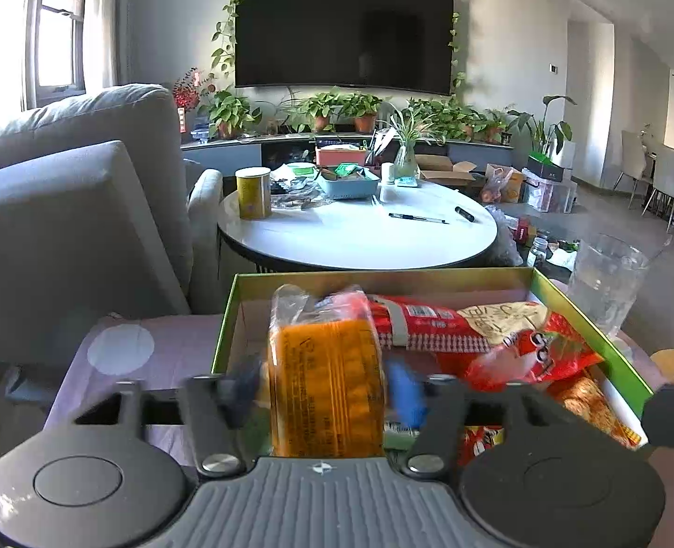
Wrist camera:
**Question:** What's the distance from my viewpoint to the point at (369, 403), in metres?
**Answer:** about 0.124 m

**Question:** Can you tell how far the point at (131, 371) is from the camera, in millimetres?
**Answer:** about 248 mm

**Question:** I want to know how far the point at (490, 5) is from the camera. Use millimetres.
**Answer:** about 2005 mm

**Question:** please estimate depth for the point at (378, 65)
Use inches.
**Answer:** about 83.3 in

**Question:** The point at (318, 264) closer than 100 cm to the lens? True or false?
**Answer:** true

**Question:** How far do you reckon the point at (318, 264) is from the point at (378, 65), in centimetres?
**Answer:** about 209.0 cm

